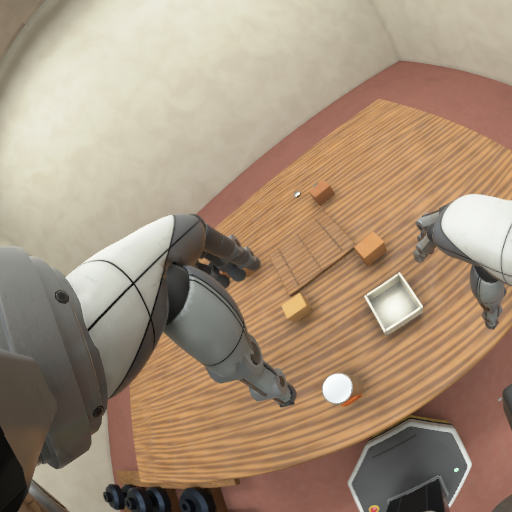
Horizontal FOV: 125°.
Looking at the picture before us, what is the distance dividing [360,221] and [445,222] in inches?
23.16

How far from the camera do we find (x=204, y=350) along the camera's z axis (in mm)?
88

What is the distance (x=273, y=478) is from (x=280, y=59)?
4081 millimetres

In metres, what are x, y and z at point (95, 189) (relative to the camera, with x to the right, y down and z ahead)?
(-2.205, -0.914, 2.610)

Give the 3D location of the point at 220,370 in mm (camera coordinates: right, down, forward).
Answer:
(-16, 52, 97)

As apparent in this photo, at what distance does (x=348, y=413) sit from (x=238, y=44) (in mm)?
3308

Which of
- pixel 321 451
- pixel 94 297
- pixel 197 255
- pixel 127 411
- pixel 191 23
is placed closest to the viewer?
pixel 94 297

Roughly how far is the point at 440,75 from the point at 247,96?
2.65 metres

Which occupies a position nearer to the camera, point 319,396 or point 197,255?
point 197,255

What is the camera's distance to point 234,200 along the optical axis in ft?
9.46

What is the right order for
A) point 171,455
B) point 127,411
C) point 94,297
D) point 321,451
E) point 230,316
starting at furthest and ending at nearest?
1. point 127,411
2. point 171,455
3. point 321,451
4. point 230,316
5. point 94,297

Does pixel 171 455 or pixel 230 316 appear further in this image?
pixel 171 455

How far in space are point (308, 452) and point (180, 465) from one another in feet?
1.73

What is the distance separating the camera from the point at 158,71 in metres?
1.96

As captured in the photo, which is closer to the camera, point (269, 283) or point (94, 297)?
point (94, 297)

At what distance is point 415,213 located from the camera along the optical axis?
0.58 m

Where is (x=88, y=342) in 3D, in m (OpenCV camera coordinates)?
(-0.042, 0.021, 0.045)

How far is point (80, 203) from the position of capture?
8.651 ft

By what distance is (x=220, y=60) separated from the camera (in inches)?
81.87

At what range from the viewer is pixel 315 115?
2837 millimetres

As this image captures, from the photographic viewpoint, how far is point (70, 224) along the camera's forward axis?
2.76 metres

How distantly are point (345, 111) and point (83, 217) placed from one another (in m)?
3.93

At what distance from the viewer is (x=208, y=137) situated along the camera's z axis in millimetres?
2707
